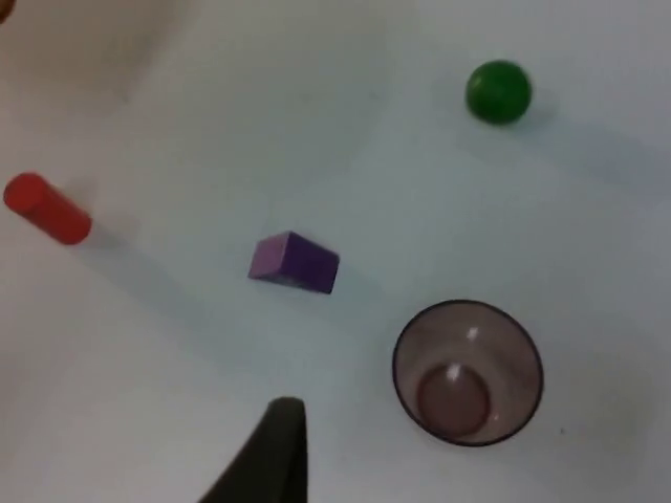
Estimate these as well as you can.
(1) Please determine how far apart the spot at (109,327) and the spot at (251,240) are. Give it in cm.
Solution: 11.1
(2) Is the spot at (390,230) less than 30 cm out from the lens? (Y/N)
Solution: N
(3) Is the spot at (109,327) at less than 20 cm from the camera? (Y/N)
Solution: N
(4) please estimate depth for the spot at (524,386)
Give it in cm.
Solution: 31.1
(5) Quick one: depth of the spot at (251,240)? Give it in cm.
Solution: 44.4
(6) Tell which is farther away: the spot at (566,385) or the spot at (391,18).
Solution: spot at (391,18)
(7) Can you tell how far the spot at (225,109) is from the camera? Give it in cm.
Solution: 48.6
